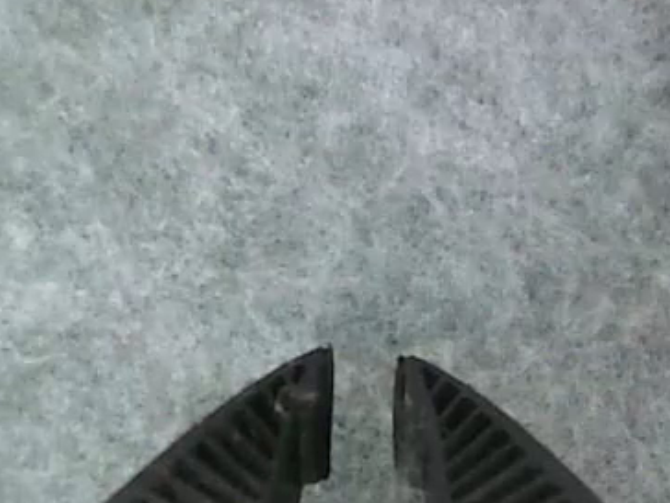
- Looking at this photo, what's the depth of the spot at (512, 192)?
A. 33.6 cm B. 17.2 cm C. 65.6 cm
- B
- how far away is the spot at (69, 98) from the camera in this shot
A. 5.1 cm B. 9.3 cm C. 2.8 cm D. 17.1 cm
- D
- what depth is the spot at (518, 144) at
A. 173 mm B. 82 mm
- A
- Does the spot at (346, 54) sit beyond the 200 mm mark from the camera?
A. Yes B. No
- B
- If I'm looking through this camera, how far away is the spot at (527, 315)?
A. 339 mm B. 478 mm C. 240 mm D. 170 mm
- D
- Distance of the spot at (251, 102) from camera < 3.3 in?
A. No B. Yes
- A
